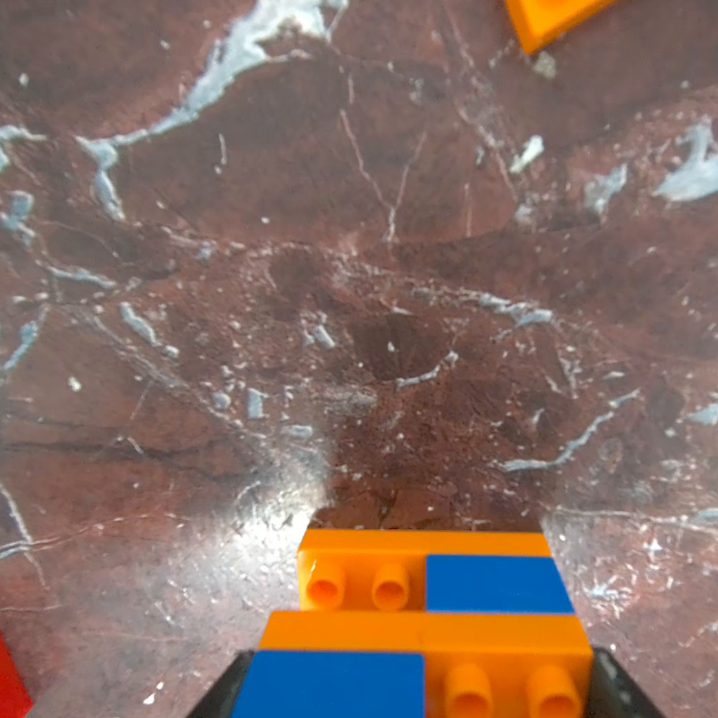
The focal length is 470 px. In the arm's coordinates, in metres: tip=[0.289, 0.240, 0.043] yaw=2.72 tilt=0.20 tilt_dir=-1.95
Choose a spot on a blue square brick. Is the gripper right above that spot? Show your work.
Blue square brick: at (322, 705)
Spot straight below the gripper: (422, 672)
Gap right in the picture ≈ -0.016 m
Gap up in the picture ≈ 0.011 m, after correcting for the viewing angle (in raw pixels, the point is below the landing spot)
Picture right, in the arm's axes = (cos(yaw), sin(yaw)) = (cos(2.72), sin(2.72)) = (-0.912, 0.409)
Picture up, in the arm's axes = (-sin(yaw), cos(yaw)) = (-0.409, -0.912)
Move = gap right × picture right + gap up × picture up = -0.016 × (-0.912, 0.409) + 0.011 × (-0.409, -0.912) = (0.010, -0.017) m
Goal = tip + move = (0.289, 0.240) + (0.010, -0.017) = (0.299, 0.223) m
Distance to move = √(0.010² + (-0.017)²) = 0.01972 m
Lined up (within 0.02 m)? 0.01972 < 0.02, so yes
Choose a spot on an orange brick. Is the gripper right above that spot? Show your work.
Orange brick: at (358, 567)
Spot straight below the gripper: (422, 672)
Gap right in the picture ≈ -0.015 m
Gap up in the picture ≈ 0.012 m
Picture right, in the arm's axes = (cos(yaw), sin(yaw)) = (cos(2.72), sin(2.72)) = (-0.912, 0.409)
Picture up, in the arm's axes = (-sin(yaw), cos(yaw)) = (-0.409, -0.912)
Move = gap right × picture right + gap up × picture up = -0.015 × (-0.912, 0.409) + 0.012 × (-0.409, -0.912) = (0.009, -0.017) m
Goal = tip + move = (0.289, 0.240) + (0.009, -0.017) = (0.298, 0.223) m
Distance to move = √(0.009² + (-0.017)²) = 0.019 m
Lined up (within 0.02 m)? 0.019 < 0.02, so yes
